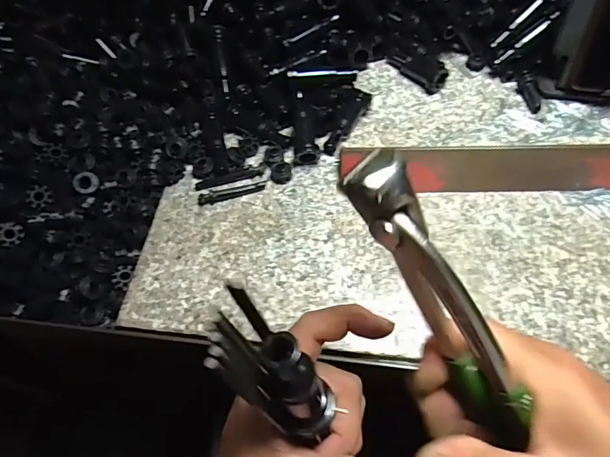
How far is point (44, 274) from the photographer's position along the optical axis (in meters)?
0.346

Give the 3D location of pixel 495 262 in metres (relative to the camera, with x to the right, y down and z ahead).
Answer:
(0.143, 0.025, 0.333)

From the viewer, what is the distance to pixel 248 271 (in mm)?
338

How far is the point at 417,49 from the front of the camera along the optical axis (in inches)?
17.70

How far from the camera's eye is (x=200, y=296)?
33.0 centimetres

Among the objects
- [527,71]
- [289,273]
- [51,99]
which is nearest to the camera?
[289,273]

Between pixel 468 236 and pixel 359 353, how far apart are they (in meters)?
0.128

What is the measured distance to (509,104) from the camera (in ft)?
1.391

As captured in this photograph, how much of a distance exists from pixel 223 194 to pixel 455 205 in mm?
194

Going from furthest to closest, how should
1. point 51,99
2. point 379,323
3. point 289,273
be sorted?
point 51,99 → point 289,273 → point 379,323

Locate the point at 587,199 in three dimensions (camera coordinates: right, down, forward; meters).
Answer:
(0.231, -0.023, 0.359)

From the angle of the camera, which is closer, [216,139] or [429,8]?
[216,139]

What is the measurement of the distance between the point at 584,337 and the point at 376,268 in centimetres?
14.6

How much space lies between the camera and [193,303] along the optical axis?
327mm

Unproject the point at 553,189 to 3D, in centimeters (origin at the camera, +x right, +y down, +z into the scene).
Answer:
(20.8, -3.3, 36.7)

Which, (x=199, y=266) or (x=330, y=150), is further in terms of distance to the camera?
(x=330, y=150)

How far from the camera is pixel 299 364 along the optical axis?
15.7cm

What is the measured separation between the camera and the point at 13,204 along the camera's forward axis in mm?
357

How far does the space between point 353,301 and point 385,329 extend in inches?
4.43

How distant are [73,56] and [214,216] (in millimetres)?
213

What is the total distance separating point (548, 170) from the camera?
362mm

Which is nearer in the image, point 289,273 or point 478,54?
point 289,273

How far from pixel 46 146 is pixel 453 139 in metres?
0.353
